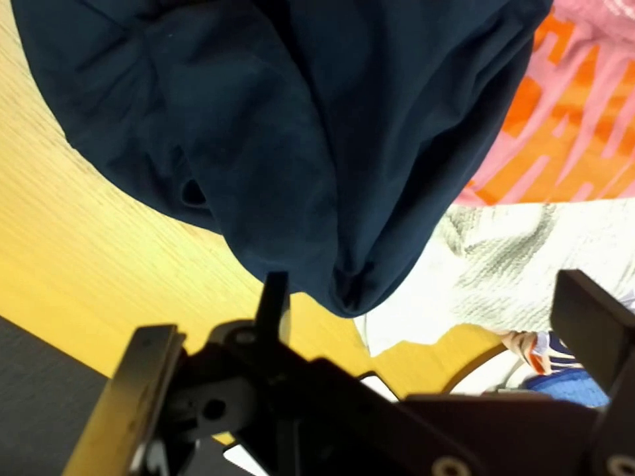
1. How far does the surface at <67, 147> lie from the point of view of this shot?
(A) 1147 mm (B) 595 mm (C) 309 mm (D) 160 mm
C
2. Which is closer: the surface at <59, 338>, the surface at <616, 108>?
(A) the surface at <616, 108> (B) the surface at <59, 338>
A
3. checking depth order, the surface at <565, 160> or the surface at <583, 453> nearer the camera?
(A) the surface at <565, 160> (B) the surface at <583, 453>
B
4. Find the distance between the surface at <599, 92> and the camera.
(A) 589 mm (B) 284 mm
B
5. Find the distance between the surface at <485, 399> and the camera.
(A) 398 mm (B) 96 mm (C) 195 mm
B
